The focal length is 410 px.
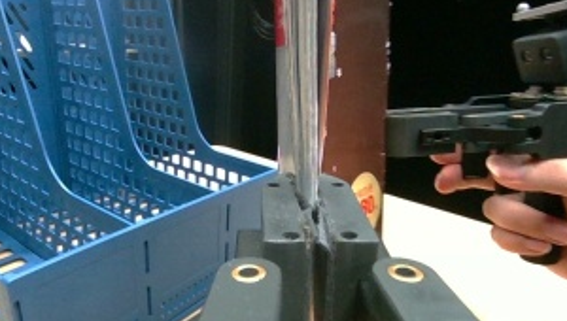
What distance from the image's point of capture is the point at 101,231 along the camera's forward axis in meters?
0.29

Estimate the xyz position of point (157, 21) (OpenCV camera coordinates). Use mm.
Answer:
(-133, -145, 433)

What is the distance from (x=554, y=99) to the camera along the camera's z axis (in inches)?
10.22

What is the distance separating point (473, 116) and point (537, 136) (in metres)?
0.03

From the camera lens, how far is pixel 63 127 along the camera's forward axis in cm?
43.8

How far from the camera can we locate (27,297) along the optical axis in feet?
0.65

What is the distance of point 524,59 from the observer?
291 millimetres

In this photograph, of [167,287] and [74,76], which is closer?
[167,287]

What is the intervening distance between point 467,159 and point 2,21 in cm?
34.6

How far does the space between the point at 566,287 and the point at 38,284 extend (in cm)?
45.1

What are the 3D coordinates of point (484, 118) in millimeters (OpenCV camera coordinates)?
(110, -23, 232)

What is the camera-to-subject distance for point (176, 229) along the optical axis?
0.922 ft

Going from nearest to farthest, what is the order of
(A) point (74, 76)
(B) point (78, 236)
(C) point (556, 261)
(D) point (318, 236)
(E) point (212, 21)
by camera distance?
(D) point (318, 236) → (C) point (556, 261) → (B) point (78, 236) → (A) point (74, 76) → (E) point (212, 21)

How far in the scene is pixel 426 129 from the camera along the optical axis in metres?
0.24

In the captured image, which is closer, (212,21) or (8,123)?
(8,123)

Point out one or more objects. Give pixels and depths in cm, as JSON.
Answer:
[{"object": "book", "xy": [299, 101], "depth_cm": 9.2}, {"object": "rack", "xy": [31, 176], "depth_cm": 33.1}]

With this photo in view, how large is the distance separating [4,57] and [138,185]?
0.507ft

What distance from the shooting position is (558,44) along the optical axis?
0.842ft
